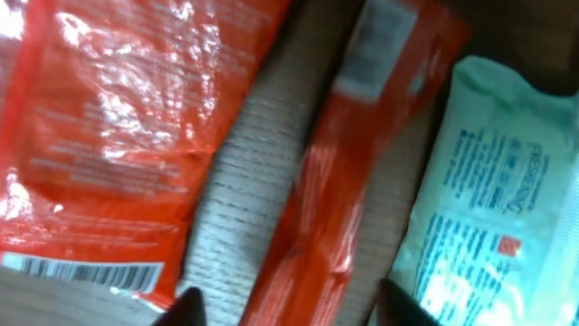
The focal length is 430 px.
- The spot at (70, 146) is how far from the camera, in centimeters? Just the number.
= 10.4
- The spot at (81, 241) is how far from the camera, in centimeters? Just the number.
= 11.5
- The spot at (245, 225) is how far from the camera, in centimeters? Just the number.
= 15.3
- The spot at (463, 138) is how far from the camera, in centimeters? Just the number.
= 12.2
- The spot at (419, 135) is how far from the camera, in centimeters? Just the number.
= 14.3
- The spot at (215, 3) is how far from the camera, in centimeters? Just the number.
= 9.9
